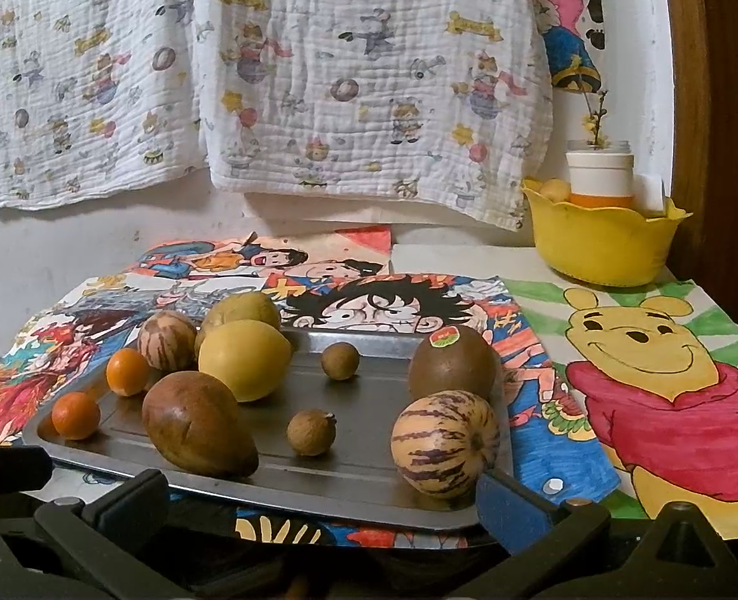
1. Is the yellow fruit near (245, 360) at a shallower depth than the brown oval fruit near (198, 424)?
No
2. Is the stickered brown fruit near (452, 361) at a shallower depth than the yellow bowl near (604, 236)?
Yes
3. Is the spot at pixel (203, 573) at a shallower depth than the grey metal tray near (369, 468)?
Yes
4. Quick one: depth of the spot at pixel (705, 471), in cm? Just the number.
22.7
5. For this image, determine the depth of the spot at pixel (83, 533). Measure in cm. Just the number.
6.4
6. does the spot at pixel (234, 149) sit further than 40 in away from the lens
No
